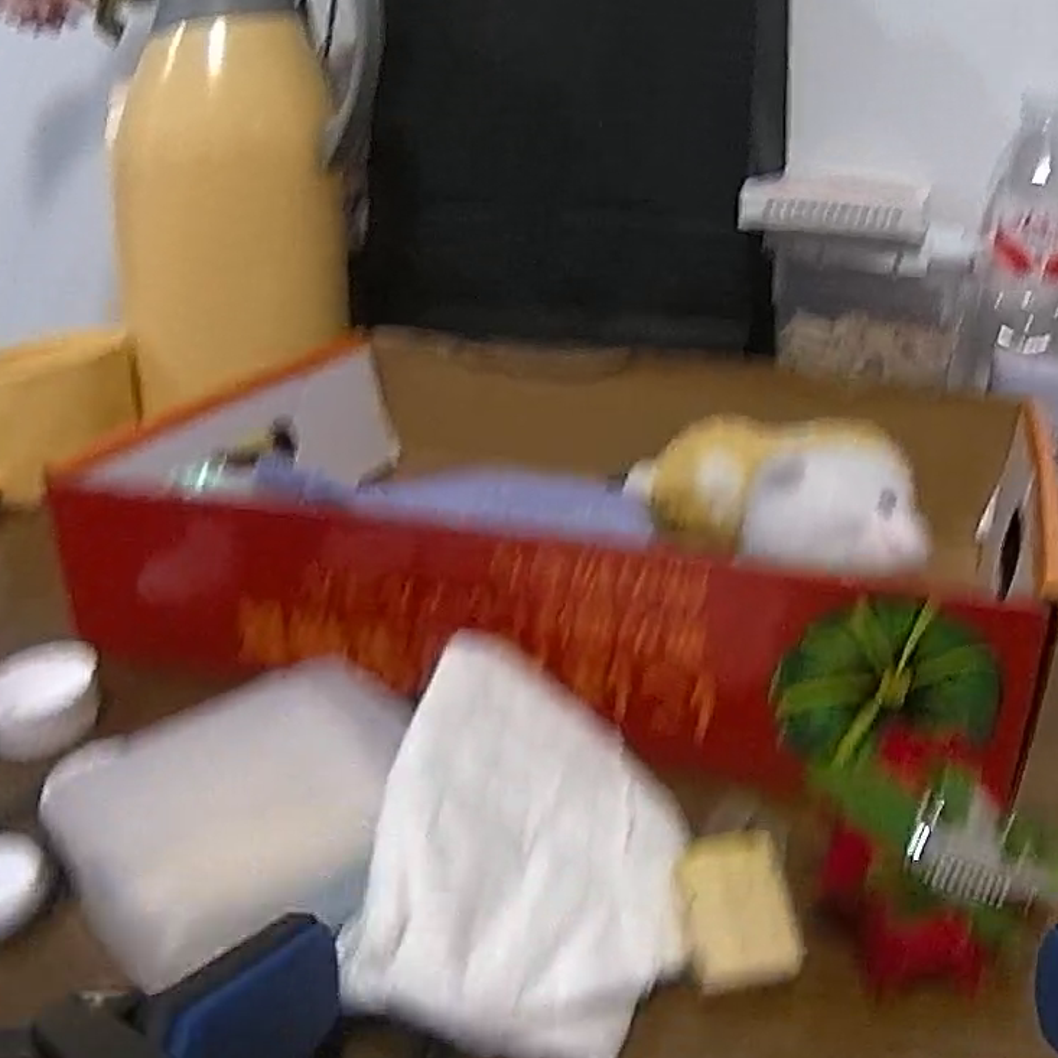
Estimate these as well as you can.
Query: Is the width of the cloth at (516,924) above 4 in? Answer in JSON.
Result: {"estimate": false}
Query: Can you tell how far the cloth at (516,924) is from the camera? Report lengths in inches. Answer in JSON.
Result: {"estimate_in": 8.3}
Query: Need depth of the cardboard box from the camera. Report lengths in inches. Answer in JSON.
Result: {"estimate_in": 11.1}
